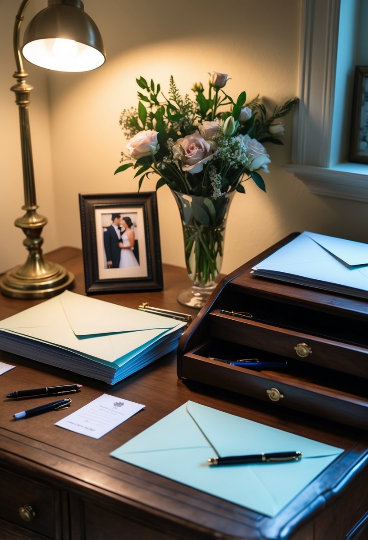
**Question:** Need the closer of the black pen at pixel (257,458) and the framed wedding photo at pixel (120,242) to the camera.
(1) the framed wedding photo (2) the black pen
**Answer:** 2

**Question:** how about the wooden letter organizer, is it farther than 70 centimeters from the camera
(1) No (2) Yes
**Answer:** 2

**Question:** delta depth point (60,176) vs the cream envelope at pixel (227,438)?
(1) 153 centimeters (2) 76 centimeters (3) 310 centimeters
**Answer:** 2

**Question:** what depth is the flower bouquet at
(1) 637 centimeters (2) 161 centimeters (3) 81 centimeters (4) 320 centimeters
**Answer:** 2

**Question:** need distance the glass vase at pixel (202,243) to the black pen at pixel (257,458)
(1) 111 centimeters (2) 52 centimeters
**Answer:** 2

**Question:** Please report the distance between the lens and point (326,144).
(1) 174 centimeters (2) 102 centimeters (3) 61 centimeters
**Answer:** 1

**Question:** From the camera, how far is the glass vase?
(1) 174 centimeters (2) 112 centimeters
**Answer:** 1

